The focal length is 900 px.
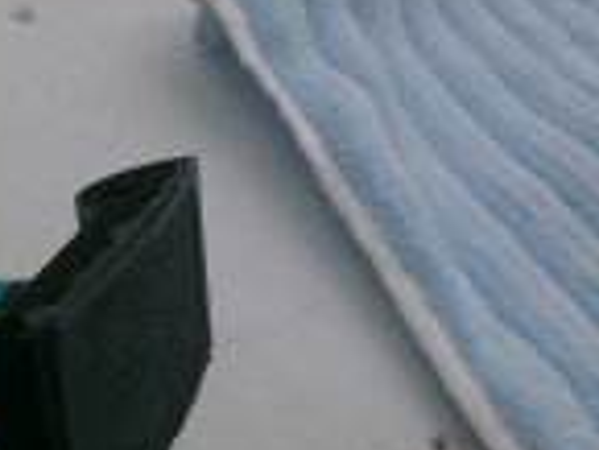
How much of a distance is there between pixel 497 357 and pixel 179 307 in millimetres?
115

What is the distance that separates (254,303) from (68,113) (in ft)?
0.229

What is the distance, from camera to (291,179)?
0.719ft

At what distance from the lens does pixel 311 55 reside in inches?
9.92

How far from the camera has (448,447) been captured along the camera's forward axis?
6.92 inches

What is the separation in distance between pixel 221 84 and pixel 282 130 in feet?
0.074

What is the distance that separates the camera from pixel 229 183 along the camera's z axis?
0.215 m

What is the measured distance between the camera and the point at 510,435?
0.179 metres

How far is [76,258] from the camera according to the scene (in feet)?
0.261

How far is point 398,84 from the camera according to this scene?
24.9 cm

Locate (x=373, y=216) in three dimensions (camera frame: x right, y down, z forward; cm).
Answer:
(1.8, -0.2, 21.4)

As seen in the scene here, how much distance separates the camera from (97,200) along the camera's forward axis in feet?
0.297

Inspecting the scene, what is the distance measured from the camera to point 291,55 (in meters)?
0.247

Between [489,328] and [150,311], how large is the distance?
0.124m

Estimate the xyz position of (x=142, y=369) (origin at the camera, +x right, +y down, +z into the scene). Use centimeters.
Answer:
(-1.4, 1.3, 8.4)

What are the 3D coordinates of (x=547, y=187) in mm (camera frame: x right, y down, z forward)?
(65, -10, 230)

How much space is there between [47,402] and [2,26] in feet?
0.624
